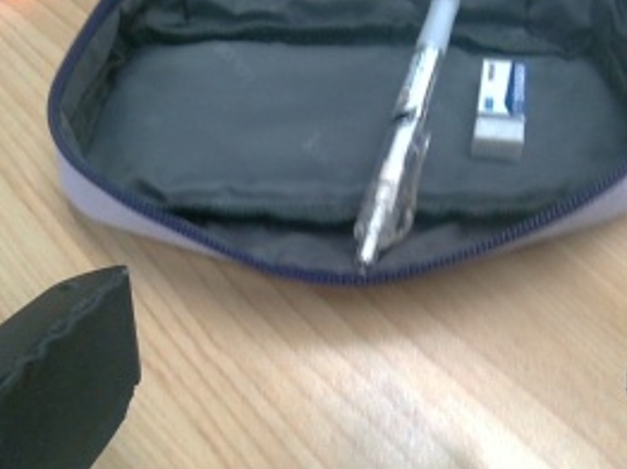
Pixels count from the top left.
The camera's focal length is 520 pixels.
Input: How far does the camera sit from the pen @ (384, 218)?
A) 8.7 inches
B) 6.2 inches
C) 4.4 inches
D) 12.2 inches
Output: B
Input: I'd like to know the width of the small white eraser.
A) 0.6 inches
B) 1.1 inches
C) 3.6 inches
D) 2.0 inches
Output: A
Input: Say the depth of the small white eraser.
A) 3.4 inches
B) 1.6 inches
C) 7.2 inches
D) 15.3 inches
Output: C
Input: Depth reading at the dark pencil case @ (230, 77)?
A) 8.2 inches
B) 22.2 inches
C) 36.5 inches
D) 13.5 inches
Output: A
